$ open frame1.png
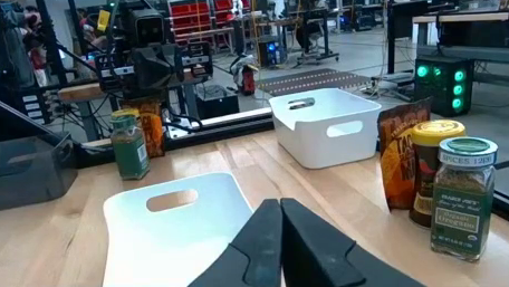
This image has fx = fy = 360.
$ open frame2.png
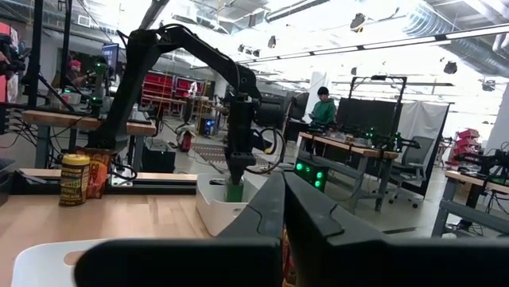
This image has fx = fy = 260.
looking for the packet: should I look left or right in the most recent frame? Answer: Left.
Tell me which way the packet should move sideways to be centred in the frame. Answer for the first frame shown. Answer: Left.
